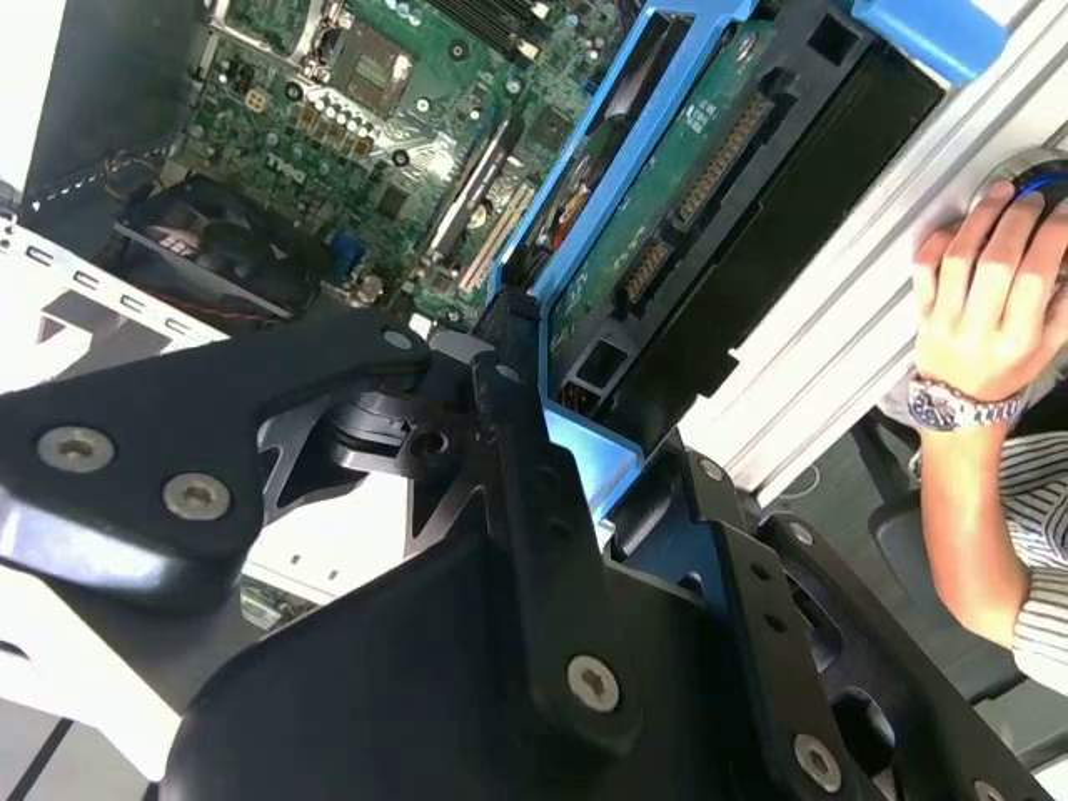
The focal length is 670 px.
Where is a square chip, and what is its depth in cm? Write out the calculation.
Pixel: (372, 70)
Opposite edges: (342, 51), (404, 88)
Span in pixels = √((404 - 342)² + (88 - 51)²) = 72 px
Real span ≈ 4.1 cm
Distance from the camera = focal length · real span / span in pixels = 670 · 4.1 / 72 = 38.2 cm
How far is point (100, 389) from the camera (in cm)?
7.3
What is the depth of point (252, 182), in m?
0.436
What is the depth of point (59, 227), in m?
0.316
